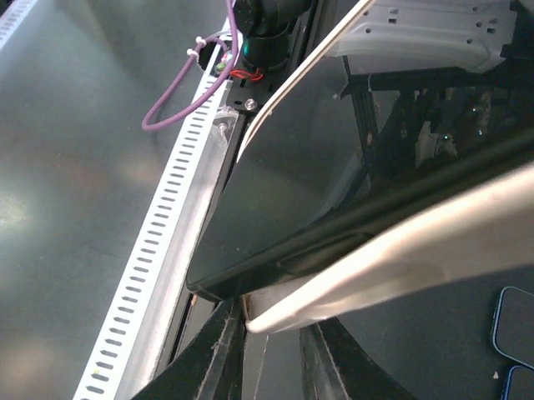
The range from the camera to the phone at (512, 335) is 12.5 inches.
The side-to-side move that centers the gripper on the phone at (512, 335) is 9.4 inches right.
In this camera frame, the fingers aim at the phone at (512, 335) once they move down.
